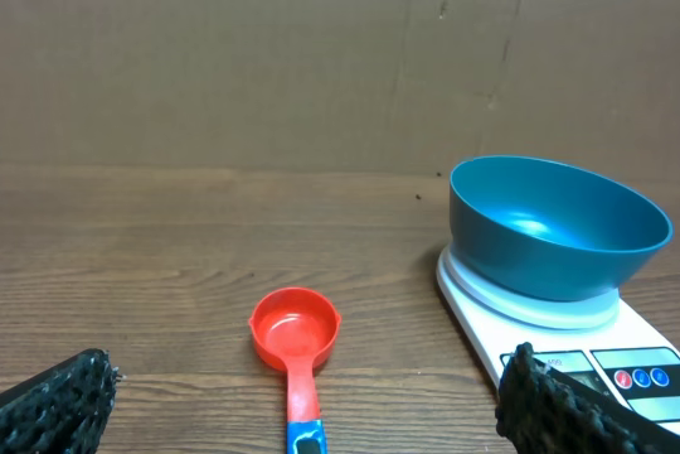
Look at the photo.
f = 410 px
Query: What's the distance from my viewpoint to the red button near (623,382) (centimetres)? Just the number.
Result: 28
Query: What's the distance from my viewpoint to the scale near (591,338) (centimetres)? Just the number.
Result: 31
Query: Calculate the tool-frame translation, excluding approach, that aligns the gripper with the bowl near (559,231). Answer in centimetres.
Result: 24 right and 11 down
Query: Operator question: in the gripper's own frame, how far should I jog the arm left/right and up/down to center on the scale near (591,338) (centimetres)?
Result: 21 right and 14 down
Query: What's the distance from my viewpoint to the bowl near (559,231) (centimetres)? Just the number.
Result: 40
